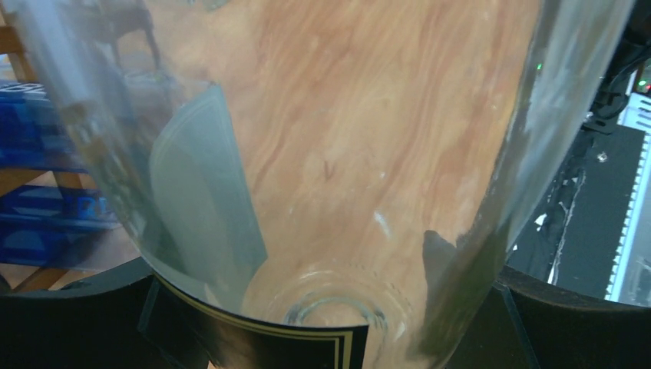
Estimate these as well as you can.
### Pick the nearer of pixel x=599, y=293 and pixel x=132, y=284.
pixel x=132, y=284

### By what amount is pixel x=631, y=127 deeper than pixel x=27, y=220?
6.5 centimetres

### Estimate how far from the lens pixel x=66, y=327 is.
5.4 centimetres

